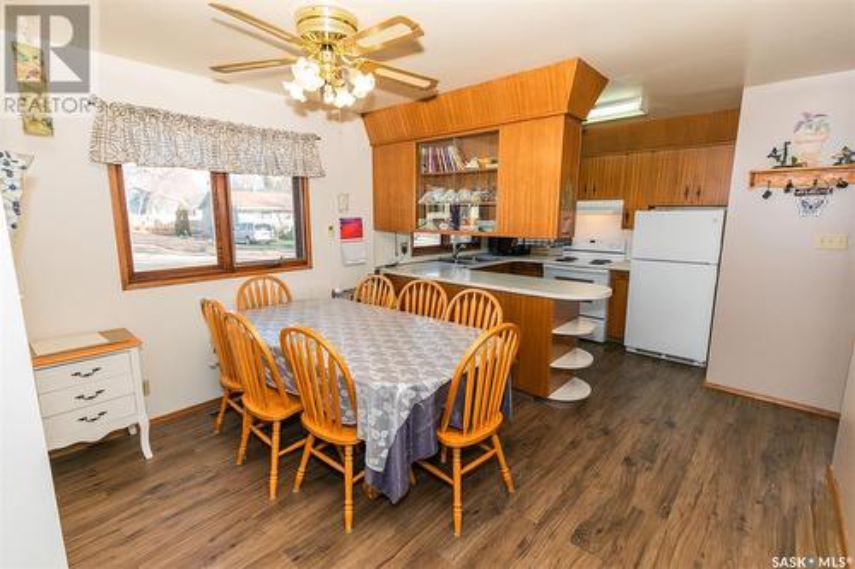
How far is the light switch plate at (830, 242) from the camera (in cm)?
271.9
